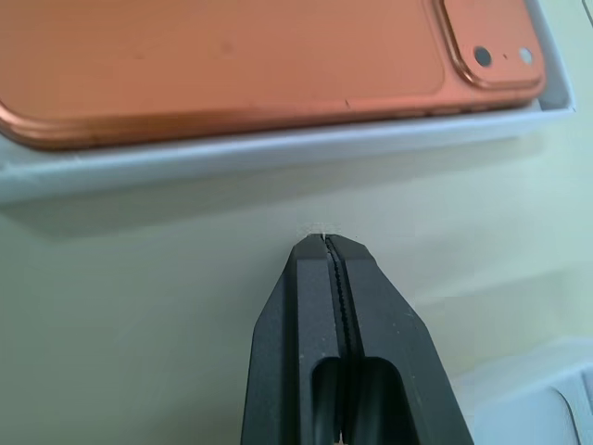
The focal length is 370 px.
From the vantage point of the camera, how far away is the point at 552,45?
126 millimetres

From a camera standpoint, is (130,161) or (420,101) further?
(420,101)

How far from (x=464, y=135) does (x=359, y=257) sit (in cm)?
6.0

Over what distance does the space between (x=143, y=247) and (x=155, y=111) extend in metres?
0.033

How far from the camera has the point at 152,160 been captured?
0.079m

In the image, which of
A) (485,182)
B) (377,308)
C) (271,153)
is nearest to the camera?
(377,308)

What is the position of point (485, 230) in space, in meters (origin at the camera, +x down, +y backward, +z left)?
(0.003, -0.124, -0.066)

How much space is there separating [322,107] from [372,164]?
25 millimetres

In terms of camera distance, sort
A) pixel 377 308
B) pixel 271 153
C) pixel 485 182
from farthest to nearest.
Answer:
pixel 485 182, pixel 271 153, pixel 377 308

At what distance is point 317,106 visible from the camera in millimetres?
94

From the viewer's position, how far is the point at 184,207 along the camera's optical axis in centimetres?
9.4

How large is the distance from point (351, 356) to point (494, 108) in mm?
99

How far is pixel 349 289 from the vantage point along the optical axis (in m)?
0.070

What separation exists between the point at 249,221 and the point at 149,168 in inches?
1.14

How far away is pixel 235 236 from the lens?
97mm

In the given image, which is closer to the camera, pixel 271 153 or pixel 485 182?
pixel 271 153

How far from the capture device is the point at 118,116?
3.08 inches

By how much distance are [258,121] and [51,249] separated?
59 mm

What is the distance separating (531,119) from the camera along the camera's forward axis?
0.117 meters

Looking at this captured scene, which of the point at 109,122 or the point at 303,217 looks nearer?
the point at 109,122

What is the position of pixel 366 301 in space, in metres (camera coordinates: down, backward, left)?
(0.015, -0.068, -0.014)

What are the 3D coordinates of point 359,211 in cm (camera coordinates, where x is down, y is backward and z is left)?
(-0.3, -10.7, -2.0)

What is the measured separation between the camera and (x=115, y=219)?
89 millimetres
